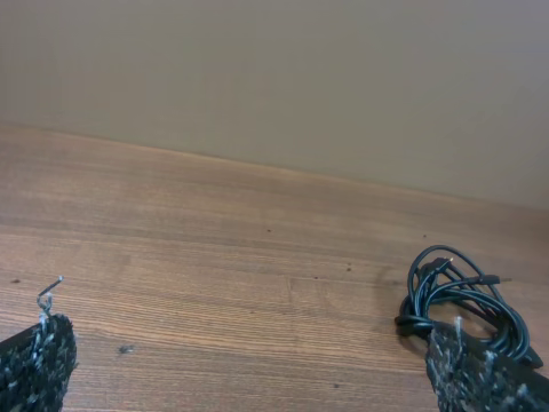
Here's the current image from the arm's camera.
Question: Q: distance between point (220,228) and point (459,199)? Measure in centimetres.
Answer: roughly 45.8 cm

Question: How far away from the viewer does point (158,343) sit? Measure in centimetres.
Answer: roughly 28.4 cm

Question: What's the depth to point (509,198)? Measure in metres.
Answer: roughly 0.697 m

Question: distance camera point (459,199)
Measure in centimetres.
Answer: roughly 67.4 cm

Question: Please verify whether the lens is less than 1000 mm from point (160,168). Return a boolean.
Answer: true

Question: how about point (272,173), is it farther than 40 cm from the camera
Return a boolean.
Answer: true

